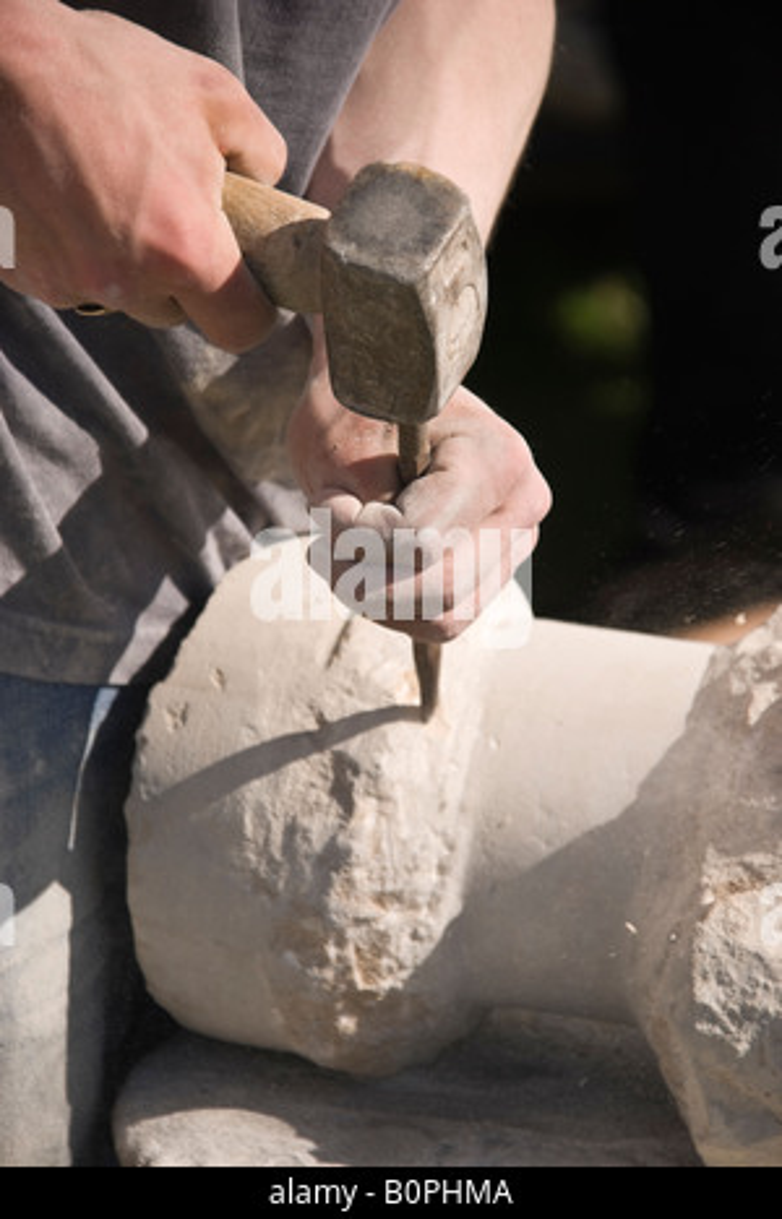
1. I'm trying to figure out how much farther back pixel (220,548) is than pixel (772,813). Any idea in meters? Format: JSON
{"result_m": 0.19}
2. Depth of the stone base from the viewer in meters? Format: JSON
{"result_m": 1.26}
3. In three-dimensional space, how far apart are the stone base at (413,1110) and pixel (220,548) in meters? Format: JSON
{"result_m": 0.30}
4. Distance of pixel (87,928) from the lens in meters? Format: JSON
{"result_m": 1.29}
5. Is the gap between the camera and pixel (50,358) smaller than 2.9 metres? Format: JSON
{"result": true}
